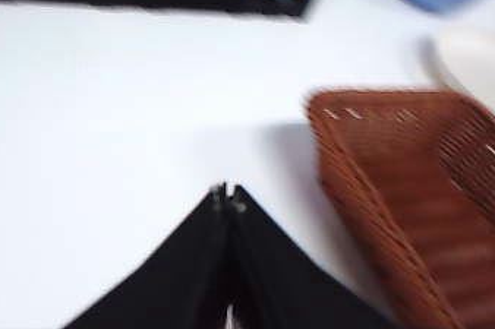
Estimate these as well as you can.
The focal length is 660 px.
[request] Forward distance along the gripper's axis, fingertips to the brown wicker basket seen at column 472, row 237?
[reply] 0.32 m
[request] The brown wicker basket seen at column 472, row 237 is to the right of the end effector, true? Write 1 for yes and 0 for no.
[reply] 1
